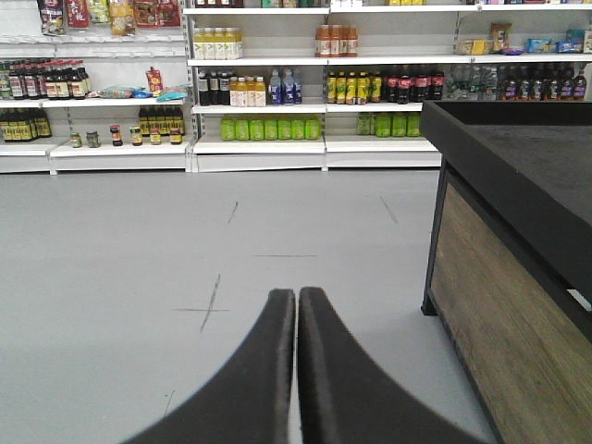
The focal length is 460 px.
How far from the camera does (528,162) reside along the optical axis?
1087 mm

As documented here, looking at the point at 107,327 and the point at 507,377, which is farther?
the point at 107,327

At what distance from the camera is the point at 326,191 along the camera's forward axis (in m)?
2.739

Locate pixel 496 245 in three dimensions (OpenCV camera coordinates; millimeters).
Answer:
(466, 87, 1063)

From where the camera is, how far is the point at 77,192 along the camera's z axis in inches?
108.36

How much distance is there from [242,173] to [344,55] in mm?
1016

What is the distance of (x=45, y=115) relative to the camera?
3.292 m

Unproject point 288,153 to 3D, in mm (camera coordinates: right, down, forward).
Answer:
(-40, -362, 3027)

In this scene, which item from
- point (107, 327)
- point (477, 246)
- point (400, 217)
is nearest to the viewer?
point (477, 246)

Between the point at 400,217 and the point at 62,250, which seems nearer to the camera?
the point at 62,250

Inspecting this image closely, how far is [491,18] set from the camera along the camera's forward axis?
120.02 inches

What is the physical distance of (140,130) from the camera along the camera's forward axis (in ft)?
10.220

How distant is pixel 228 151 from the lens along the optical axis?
3025mm

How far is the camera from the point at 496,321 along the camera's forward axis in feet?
3.494

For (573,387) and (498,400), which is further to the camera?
(498,400)

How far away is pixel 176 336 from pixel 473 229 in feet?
3.274

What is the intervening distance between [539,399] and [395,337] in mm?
674

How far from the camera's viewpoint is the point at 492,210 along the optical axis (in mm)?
1084

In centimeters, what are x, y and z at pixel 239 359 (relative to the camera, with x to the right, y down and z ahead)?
(-1.0, 2.8, 8.4)

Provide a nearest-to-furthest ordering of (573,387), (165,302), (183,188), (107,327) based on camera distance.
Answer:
(573,387), (107,327), (165,302), (183,188)

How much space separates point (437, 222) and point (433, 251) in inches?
4.23

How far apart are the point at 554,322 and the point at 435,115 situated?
0.674 meters

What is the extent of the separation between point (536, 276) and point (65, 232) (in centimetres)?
210.1
